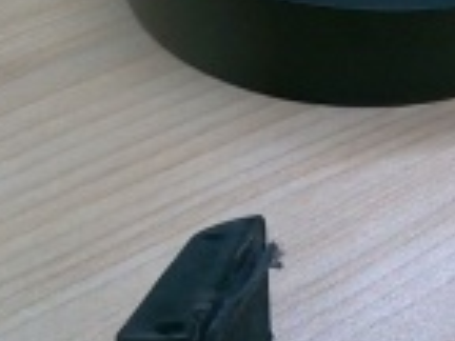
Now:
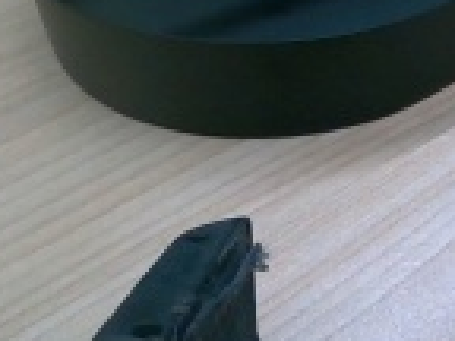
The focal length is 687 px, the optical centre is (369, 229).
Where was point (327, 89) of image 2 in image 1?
[406, 63]
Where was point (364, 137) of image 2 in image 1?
[437, 115]
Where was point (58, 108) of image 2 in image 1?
[129, 55]
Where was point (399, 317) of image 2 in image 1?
out of view
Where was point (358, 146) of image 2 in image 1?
[430, 124]
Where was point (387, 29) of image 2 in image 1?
out of view
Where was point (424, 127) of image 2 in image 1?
out of view
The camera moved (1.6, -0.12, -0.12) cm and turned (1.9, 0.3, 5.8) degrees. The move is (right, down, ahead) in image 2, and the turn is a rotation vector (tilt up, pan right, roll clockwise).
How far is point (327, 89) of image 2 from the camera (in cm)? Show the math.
In image 1: (406, 63)
Lens distortion: small
With the camera's turn undone = (406, 63) rotated by (-1.9, -0.3, -5.8) degrees = (386, 84)
Disparity in x = 386 - 327 = 59 px
Pixels from centre = 386 - 369 = 17 px
Depth = (focal length * move right - pixels from centre * move ahead) / disparity = (687 * 1.6 - 17 * (-0.12)) / 59 = (1099.2 - (-2.04)) / 59 = 1101.24 / 59 = 18.7 cm
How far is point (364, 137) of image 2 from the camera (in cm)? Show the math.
In image 1: (437, 115)
Lens distortion: small
With the camera's turn undone = (437, 115) rotated by (-1.9, -0.3, -5.8) degrees = (422, 132)
Disparity in x = 422 - 364 = 58 px
Pixels from centre = 422 - 369 = 53 px
Depth = (focal length * move right - pixels from centre * move ahead) / disparity = (687 * 1.6 - 53 * (-0.12)) / 58 = (1099.2 - (-6.36)) / 58 = 1105.56 / 58 = 19.1 cm
